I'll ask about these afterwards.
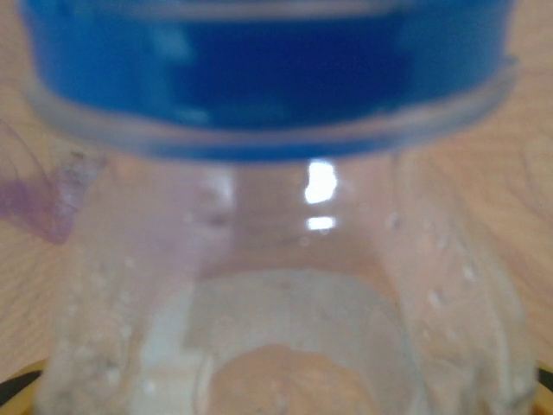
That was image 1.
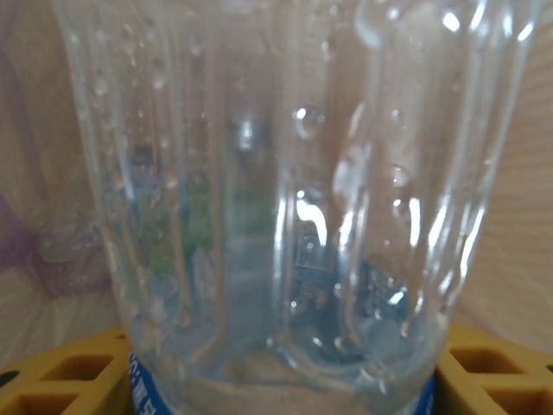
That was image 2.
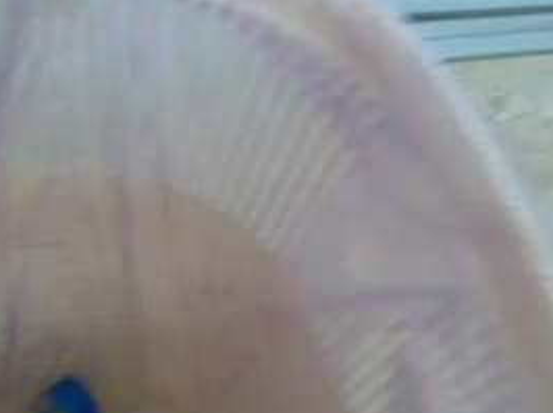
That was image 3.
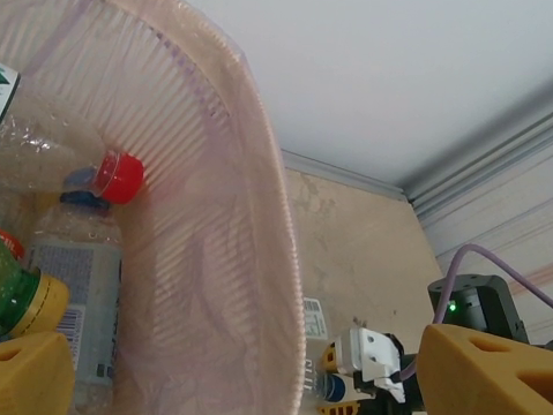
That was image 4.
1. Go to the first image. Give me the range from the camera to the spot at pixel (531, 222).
25.4 cm.
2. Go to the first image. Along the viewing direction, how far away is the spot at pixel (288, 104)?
23.9 cm.
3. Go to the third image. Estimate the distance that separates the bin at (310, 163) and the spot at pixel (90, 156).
7.9 cm.
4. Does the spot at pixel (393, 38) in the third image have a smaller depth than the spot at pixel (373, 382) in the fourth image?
Yes.
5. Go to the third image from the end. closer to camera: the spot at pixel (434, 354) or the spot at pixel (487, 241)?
The spot at pixel (434, 354).
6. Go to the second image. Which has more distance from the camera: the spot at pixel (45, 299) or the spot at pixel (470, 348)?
The spot at pixel (45, 299).
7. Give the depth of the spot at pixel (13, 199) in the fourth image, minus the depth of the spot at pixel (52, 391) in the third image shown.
-14.3 cm.
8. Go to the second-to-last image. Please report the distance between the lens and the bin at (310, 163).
22.6 cm.
